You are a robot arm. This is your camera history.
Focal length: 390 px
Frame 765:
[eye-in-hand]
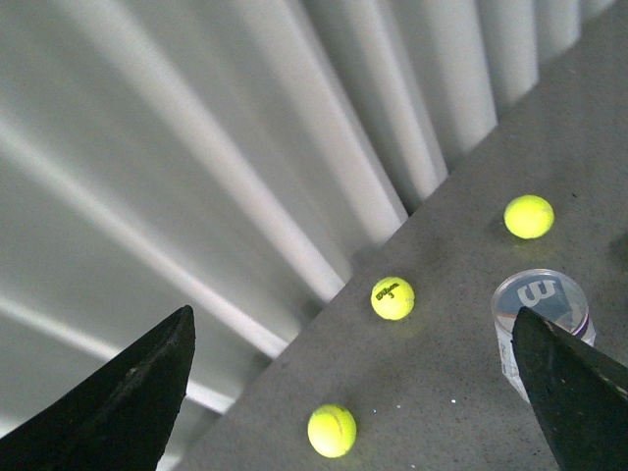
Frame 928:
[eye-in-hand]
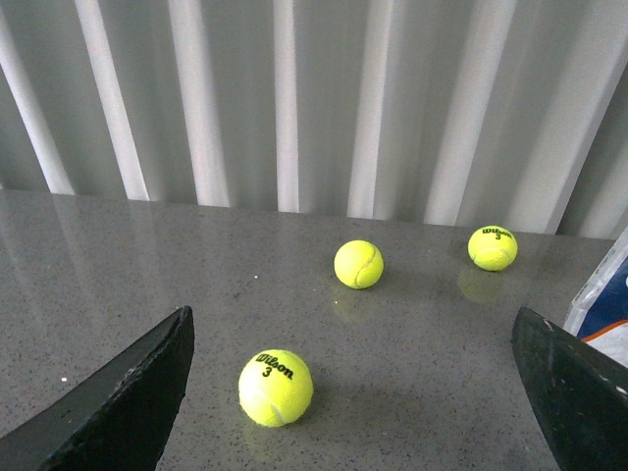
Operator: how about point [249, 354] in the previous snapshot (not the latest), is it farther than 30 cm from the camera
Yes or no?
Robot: Yes
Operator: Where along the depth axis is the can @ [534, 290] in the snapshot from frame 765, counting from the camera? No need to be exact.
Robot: 35 cm
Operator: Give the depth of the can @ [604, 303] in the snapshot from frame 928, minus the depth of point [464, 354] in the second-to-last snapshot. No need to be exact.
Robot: -23 cm
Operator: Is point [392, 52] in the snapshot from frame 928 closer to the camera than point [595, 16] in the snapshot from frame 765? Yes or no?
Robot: Yes
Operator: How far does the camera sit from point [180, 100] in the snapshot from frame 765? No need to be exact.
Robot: 45 cm
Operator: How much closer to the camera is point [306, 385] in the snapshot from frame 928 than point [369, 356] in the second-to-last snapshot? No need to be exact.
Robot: 27 cm
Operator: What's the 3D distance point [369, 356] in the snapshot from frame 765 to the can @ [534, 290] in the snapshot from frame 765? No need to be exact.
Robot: 33 cm
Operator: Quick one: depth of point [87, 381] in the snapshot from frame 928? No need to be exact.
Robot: 7 cm
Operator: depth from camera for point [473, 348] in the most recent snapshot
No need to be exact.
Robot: 46 cm
